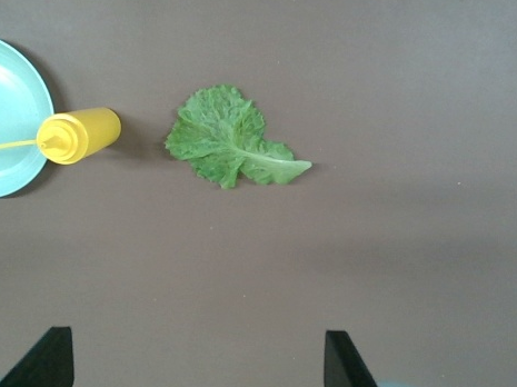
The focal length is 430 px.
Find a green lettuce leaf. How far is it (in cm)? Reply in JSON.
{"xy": [219, 128], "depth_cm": 52.0}
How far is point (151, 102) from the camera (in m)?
0.531
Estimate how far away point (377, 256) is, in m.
0.571
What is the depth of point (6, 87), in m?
0.522
